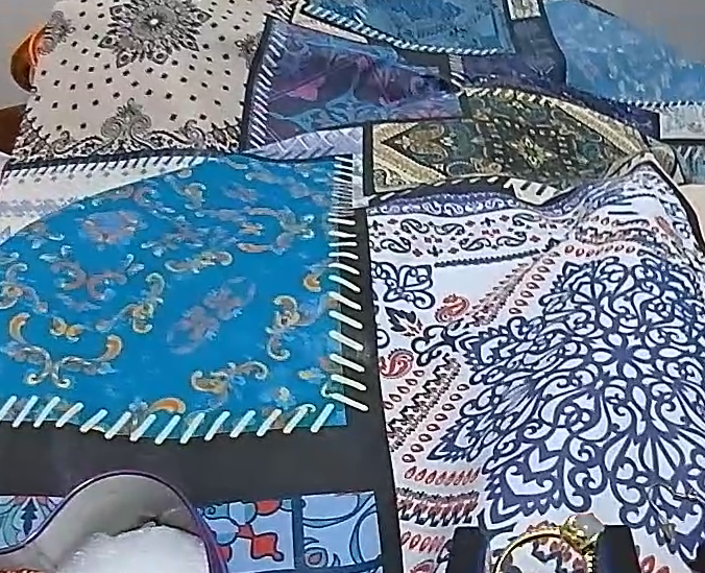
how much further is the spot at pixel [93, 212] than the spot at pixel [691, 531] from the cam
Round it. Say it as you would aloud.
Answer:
seven inches
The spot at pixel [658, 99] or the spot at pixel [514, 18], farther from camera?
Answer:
the spot at pixel [514, 18]
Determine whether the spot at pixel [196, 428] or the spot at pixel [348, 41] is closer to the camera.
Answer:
the spot at pixel [196, 428]
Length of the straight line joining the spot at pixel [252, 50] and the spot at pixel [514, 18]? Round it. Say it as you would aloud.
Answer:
fourteen inches
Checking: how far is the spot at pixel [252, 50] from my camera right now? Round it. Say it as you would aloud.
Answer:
twenty-three inches
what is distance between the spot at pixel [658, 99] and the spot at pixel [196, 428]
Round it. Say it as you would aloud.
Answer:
twenty-five inches
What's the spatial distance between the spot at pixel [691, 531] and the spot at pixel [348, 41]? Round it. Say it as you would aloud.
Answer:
twenty-four inches
